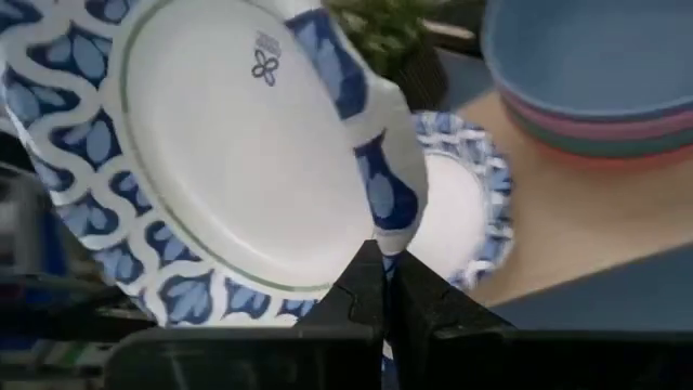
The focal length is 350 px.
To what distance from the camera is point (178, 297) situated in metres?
0.16

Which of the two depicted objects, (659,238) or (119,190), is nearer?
(119,190)

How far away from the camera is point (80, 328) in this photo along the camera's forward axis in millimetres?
558

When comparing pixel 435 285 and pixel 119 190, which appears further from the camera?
pixel 119 190

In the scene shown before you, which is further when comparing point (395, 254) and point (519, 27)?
point (519, 27)

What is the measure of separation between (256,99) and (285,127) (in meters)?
0.02

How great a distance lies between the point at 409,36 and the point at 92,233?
432mm

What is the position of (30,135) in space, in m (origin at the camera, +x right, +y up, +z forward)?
(-0.133, 0.025, 0.145)

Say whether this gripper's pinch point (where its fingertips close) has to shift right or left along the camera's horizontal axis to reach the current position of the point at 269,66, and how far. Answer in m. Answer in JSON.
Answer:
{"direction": "left", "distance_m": 0.039}

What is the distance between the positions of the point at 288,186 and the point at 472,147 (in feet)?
0.69

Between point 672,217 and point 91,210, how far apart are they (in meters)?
0.36

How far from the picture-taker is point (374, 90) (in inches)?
2.92

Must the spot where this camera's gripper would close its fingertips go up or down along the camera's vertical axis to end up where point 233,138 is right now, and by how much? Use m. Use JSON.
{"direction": "up", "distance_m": 0.045}

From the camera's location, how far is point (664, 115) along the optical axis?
17.9 cm

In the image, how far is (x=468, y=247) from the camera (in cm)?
28.9

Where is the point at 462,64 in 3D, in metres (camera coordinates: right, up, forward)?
(0.188, 0.218, 0.575)

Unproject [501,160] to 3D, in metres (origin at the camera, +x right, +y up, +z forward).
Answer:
(0.124, 0.029, 0.283)

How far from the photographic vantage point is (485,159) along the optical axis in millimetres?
292

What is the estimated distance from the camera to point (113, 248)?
16.3cm

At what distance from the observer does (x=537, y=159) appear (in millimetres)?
312

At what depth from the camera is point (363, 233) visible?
5.12 inches

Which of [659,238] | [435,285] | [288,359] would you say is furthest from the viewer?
[659,238]

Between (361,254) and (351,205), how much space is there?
0.122 ft

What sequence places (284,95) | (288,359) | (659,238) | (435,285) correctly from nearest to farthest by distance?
(288,359), (435,285), (284,95), (659,238)

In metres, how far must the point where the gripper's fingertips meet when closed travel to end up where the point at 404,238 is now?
0.02

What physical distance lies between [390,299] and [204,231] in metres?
0.12

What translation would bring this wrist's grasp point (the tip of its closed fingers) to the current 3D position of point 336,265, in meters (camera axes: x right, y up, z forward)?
(-0.016, -0.009, 0.033)
